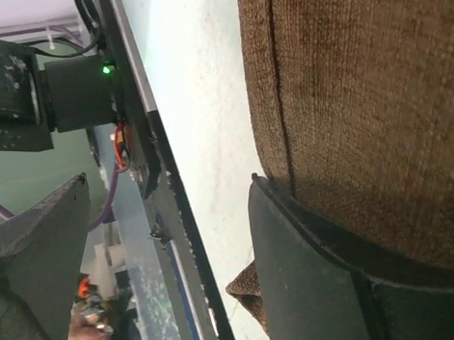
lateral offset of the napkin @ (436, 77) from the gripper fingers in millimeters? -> right by 47
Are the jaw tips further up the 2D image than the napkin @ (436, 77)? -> no
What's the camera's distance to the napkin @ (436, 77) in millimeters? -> 71
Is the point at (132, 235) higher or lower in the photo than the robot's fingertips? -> lower
